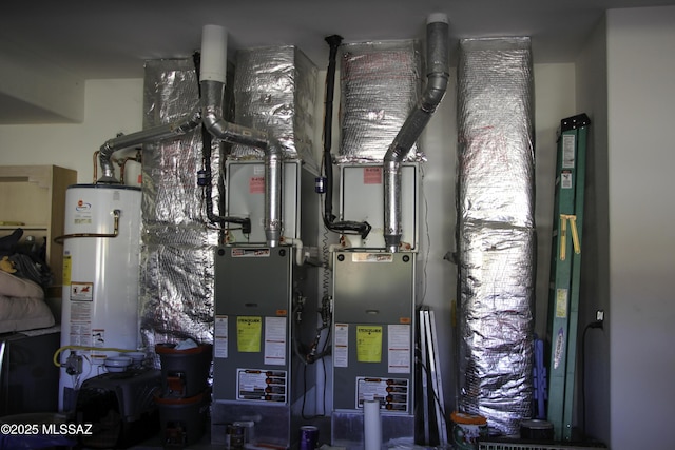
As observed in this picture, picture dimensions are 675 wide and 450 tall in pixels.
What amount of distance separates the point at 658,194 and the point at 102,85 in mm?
4017

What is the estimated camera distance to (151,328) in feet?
12.3

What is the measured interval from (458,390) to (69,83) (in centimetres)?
365

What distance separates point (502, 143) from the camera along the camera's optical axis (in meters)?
3.34

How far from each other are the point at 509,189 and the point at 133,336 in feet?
8.86

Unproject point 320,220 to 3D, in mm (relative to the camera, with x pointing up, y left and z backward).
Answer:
(31, 126, -3975)

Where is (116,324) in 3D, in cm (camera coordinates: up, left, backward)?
(-67, 150, -373)

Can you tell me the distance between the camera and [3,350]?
3475mm

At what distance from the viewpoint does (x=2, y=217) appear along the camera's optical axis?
4.41 m

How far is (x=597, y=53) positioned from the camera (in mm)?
3297

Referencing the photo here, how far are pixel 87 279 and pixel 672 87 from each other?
149 inches

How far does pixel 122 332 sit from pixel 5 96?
1815mm

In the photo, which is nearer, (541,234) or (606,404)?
(606,404)

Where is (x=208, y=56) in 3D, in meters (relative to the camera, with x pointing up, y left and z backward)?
(1.05, 0.80, -3.41)

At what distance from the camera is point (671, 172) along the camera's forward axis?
9.82ft

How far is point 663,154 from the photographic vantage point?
3.01 metres

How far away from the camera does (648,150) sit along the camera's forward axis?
3.01 m

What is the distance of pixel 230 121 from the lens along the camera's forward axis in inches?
151

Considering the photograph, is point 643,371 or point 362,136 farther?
point 362,136

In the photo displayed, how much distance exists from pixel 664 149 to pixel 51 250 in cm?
418

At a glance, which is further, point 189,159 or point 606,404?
point 189,159
